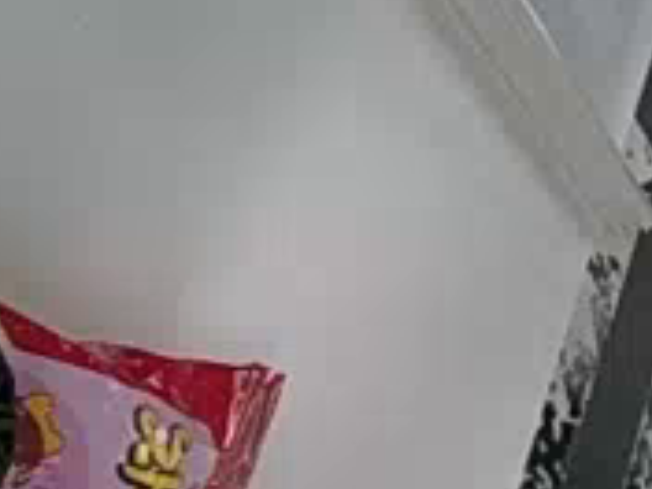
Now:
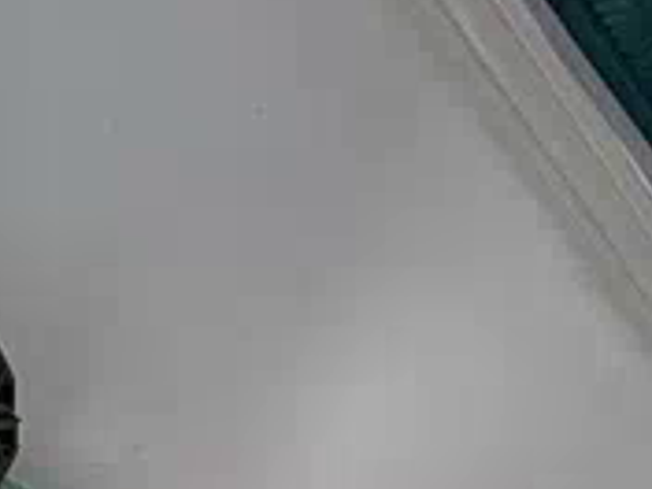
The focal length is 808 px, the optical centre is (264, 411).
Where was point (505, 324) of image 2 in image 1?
[348, 79]
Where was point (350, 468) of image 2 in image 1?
[194, 214]
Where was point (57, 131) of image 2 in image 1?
out of view
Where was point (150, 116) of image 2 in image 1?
out of view
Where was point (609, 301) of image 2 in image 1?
[456, 61]
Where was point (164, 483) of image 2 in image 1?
[6, 221]
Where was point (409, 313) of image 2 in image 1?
[246, 63]
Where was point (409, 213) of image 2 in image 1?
out of view
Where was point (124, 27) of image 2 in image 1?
out of view
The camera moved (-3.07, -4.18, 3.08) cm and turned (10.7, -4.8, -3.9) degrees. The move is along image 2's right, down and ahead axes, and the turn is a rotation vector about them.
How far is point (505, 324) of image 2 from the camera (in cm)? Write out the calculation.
Match in image 1: (348, 79)
Lens distortion: small
Corrected for the turn = (348, 79) rotated by (-10.7, 4.8, 3.9) degrees = (427, 250)
Disparity in x = 427 - 505 = -78 px
Pixels from centre = 427 - 264 = 163 px
Depth = (focal length * move right - pixels from centre * move ahead) / disparity = (808 * (-3.07) - 163 * 3.08) / (-78) = (-2480.56 - 502.04) / (-78) = -2982.6 / (-78) = 38.2 cm
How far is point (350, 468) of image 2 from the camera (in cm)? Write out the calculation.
Match in image 1: (194, 214)
Lens distortion: small
Corrected for the turn = (194, 214) rotated by (-10.7, 4.8, 3.9) degrees = (271, 367)
Disparity in y = 367 - 468 = -101 px
Pixels from centre = 367 - 411 = -44 px
Depth = (focal length * move down - pixels from centre * move ahead) / disparity = (808 * (-4.18) - (-44) * 3.08) / (-101) = (-3377.44 - (-135.52)) / (-101) = -3241.92 / (-101) = 32.1 cm
